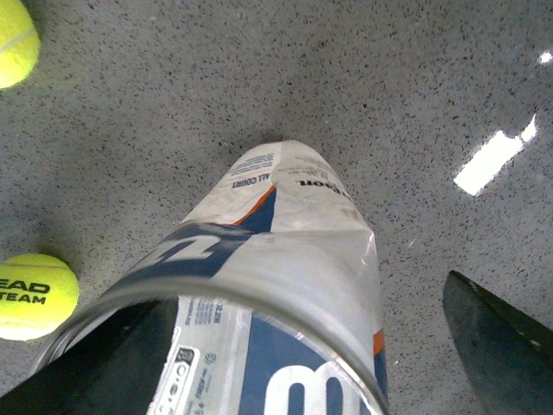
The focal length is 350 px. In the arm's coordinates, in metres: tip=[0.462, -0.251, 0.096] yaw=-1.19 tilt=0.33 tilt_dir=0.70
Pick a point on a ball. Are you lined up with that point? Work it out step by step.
Ball: pixel (39, 285)
Where the gripper would land: (306, 285)
Gap right in the image ≈ -0.196 m
Gap up in the image ≈ -0.069 m
Image right, in the arm's axes = (cos(yaw), sin(yaw)) = (cos(-1.19), sin(-1.19)) = (0.372, -0.928)
Image up, in the arm's axes = (-sin(yaw), cos(yaw)) = (0.928, 0.372)
Move = gap right · image right + gap up · image up = -0.196 · (0.372, -0.928) + (-0.069) · (0.928, 0.372) = (-0.137, 0.156) m
New position = tip + move = (0.462, -0.251) + (-0.137, 0.156) = (0.325, -0.095) m
Length of the move = √((-0.137)² + 0.156²) = 0.208 m
Lined up (within 0.02 m)? 0.208 ≥ 0.02, so no
